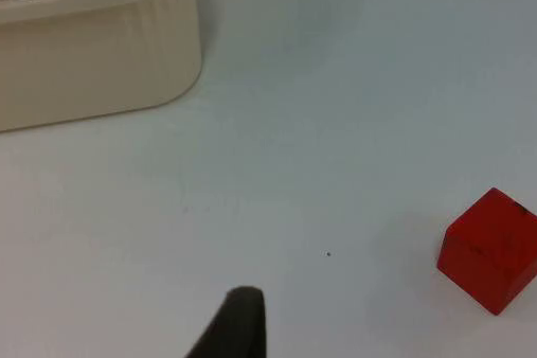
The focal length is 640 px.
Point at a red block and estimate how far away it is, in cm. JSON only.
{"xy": [496, 250], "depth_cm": 39.3}
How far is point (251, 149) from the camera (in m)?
0.517
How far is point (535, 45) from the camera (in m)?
0.587
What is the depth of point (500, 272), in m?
0.388
